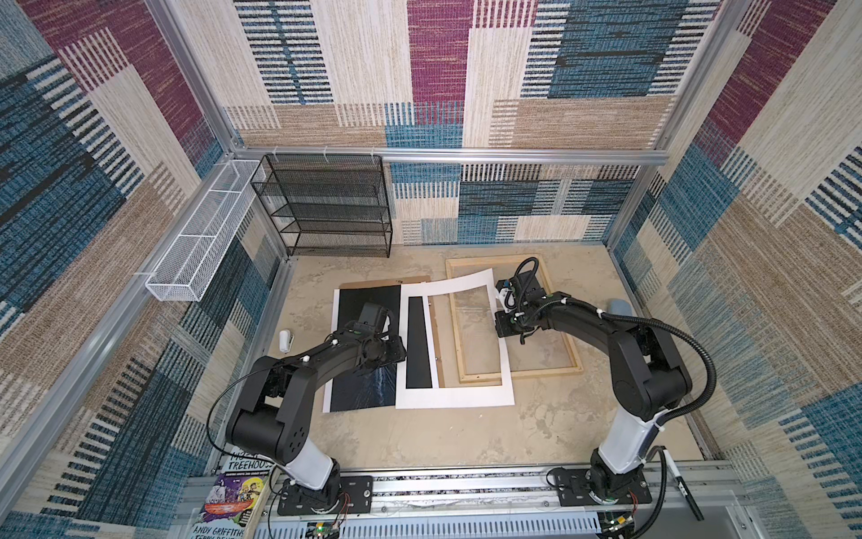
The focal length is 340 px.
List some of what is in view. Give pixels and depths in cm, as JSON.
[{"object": "black wire shelf rack", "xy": [321, 205], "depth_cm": 112.9}, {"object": "small white plastic device", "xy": [286, 339], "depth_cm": 96.4}, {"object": "white wire mesh basket", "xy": [184, 272], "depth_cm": 71.4}]
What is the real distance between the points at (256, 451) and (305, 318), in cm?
62.0
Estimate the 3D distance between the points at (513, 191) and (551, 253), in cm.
27.3
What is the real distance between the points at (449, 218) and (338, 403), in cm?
68.4
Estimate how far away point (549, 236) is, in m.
1.262
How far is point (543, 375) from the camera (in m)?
0.910
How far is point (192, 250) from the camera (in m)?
0.754
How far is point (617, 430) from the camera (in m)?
0.605
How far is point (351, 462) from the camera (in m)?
0.797
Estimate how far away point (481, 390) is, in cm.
90.4
